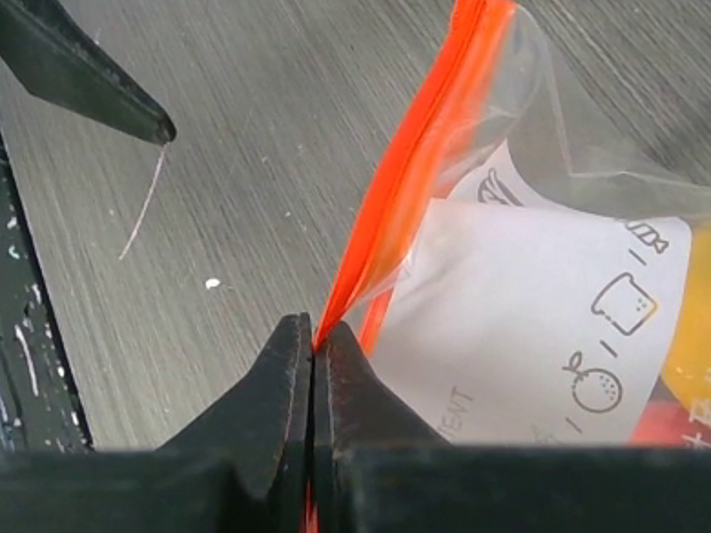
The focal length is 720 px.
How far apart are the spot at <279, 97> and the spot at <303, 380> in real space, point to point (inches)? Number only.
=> 11.3
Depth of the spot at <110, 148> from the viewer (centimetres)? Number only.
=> 43.0
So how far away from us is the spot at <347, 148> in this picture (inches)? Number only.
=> 13.7
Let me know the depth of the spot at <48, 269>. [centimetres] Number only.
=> 44.3
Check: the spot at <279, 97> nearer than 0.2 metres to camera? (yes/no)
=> no
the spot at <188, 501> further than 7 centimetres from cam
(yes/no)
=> no
